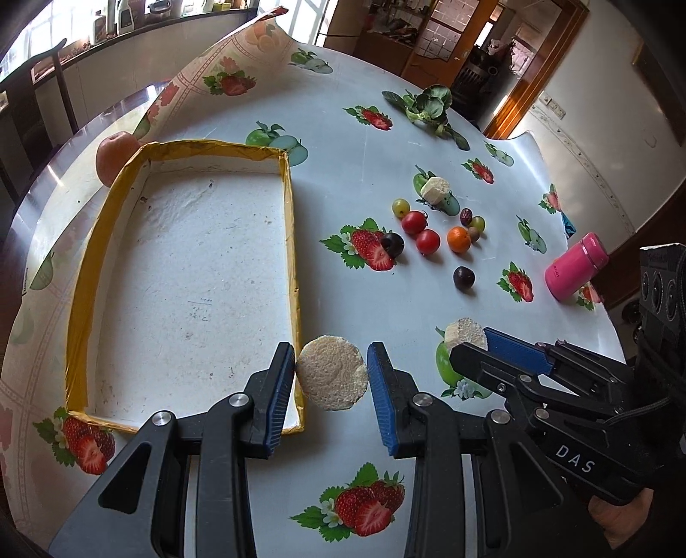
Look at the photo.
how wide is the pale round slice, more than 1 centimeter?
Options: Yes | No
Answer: Yes
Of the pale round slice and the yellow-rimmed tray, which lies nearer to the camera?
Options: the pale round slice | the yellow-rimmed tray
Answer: the pale round slice
